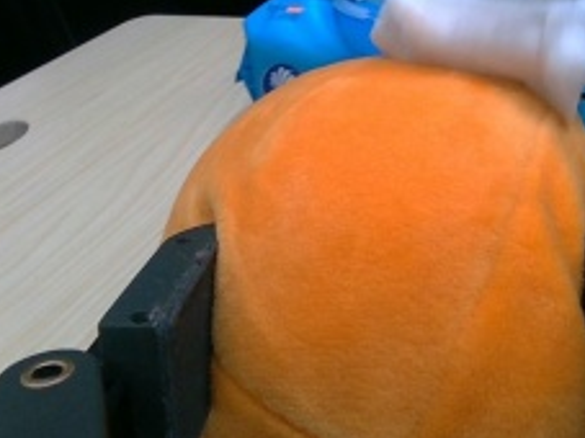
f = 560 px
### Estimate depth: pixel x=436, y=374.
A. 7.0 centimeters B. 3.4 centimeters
A

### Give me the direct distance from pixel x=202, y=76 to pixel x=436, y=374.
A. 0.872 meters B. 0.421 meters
B

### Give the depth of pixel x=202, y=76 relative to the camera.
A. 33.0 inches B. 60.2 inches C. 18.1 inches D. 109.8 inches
C

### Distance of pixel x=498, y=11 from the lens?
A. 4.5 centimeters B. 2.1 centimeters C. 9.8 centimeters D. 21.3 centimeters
C

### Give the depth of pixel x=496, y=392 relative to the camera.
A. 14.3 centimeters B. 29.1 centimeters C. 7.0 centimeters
C

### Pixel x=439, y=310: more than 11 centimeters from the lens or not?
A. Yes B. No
B

